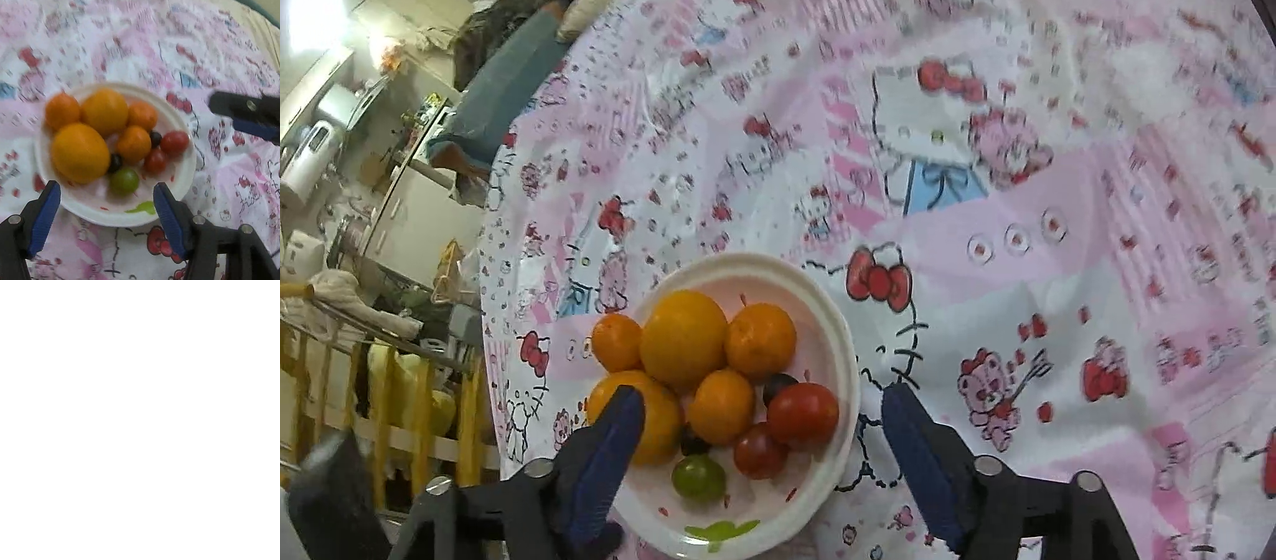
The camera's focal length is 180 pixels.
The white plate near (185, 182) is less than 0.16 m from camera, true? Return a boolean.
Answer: False
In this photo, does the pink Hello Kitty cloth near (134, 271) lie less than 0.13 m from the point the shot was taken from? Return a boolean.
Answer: False
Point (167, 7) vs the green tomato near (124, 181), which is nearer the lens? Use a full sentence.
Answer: Comparing point (167, 7) and the green tomato near (124, 181), the smaller distance from the camera belongs to the green tomato near (124, 181).
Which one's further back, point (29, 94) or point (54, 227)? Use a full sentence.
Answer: Between point (29, 94) and point (54, 227), the more distant from the lens is point (29, 94).
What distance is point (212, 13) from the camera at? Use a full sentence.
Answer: The z-distance from the camera to point (212, 13) is 0.588 m.
